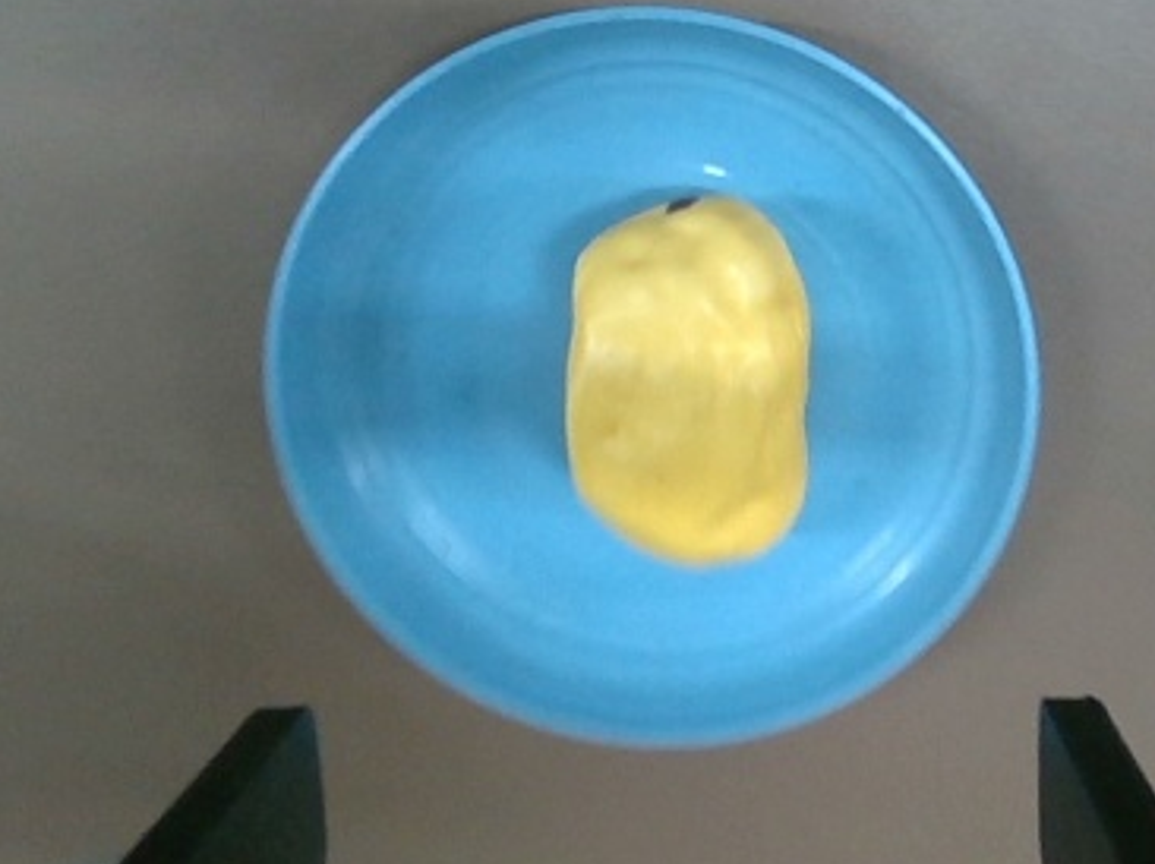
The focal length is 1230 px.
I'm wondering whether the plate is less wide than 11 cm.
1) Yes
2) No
2) No
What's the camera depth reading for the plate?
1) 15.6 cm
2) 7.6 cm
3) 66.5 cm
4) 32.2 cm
4) 32.2 cm
